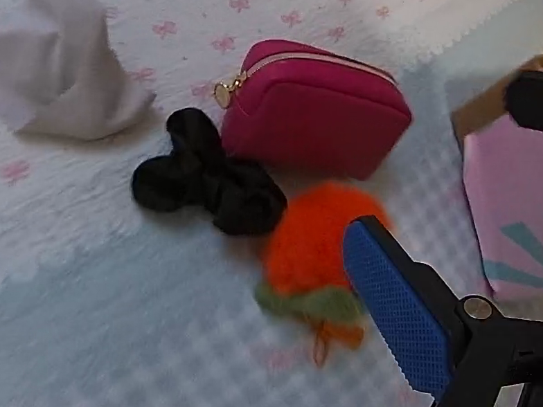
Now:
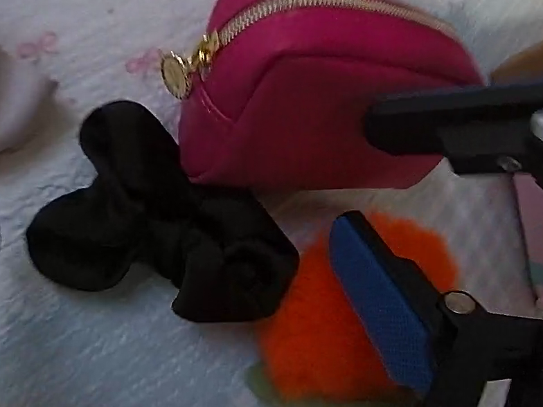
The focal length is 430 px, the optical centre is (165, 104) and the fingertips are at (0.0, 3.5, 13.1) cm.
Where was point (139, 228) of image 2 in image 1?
[197, 177]
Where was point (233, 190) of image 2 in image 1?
[249, 162]
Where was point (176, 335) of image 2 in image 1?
[213, 253]
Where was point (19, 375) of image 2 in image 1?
[111, 269]
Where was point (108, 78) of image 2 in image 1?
[184, 97]
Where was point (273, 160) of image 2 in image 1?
[274, 142]
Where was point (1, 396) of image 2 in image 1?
[97, 283]
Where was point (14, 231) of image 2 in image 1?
[122, 179]
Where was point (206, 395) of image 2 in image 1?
[228, 299]
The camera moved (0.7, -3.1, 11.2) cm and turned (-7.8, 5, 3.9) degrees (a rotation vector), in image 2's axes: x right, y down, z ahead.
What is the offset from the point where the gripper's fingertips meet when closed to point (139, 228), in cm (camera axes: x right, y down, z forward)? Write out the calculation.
In image 1: (197, 177)
Lens distortion: small
Without the rotation = (197, 177) rotated by (7.8, -5, -3.9) degrees = (162, 117)
Shift in y = 117 - 228 = -111 px
Pixels from centre = 117 - 104 = 13 px
Depth = (focal length * move down - pixels from centre * move ahead) / shift = (430 * (-3.1) - 13 * 11.2) / (-111) = (-1333 - 145.6) / (-111) = -1478.6 / (-111) = 13.3 cm
Right of the camera: about -0.8 cm
Down from the camera: about 4.0 cm
Offset = (right, down, depth) - fingertips = (-0.8, 4.0, 13.3) - (0.0, 3.5, 13.1) = (-0.8, 0.5, 0.2) cm
Between the fingers? yes
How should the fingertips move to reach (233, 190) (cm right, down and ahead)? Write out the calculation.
In image 1: (249, 162)
Lens distortion: small
Without the rotation = (249, 162) rotated by (7.8, -5, -3.9) degrees = (212, 98)
Shift in y = 98 - 190 = -92 px
Pixels from centre = 98 - 104 = -6 px
Depth = (focal length * move down - pixels from centre * move ahead) / shift = (430 * (-3.1) - (-6) * 11.2) / (-92) = (-1333 - (-67.2)) / (-92) = -1265.8 / (-92) = 13.8 cm
Right of the camera = (x - centre x) * depth / focal length = (233 - 165) * 13.8 / 430 = 2.2 cm
Down from the camera = (y - centre y) * depth / focal length = (190 - 104) * 13.8 / 430 = 2.8 cm
Offset = (right, down, depth) - fingertips = (2.2, 2.8, 13.8) - (0.0, 3.5, 13.1) = (2.2, -0.7, 0.7) cm
Between the fingers? maybe
